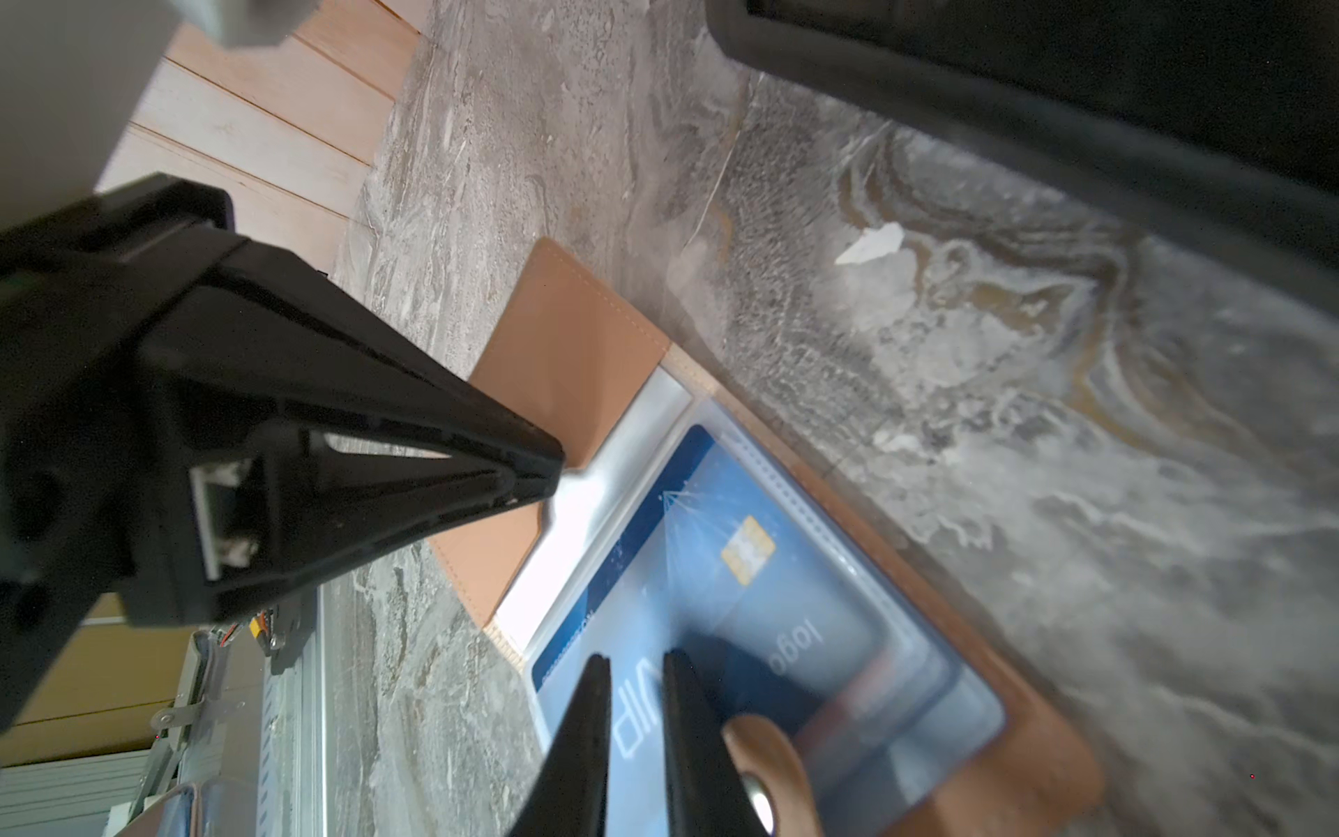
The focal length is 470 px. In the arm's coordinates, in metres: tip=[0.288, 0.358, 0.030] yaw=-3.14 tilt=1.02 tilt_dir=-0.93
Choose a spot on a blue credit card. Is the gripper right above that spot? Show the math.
Blue credit card: at (696, 579)
Where the gripper would land: (663, 670)
Error right in the image ≈ 0.010 m
Error up in the image ≈ 0.018 m
Image right, in the arm's axes = (cos(yaw), sin(yaw)) = (cos(-3.14), sin(-3.14)) = (-1.000, -0.002)
Image up, in the arm's axes = (-sin(yaw), cos(yaw)) = (0.002, -1.000)
Move = error right × image right + error up × image up = 0.010 × (-1.000, -0.002) + 0.018 × (0.002, -1.000) = (-0.010, -0.018) m
Goal = tip + move = (0.288, 0.358) + (-0.010, -0.018) = (0.278, 0.340) m
Length of the move = √((-0.010)² + (-0.018)²) = 0.021 m
Lined up (within 0.02 m)? 0.021 ≥ 0.02, so no
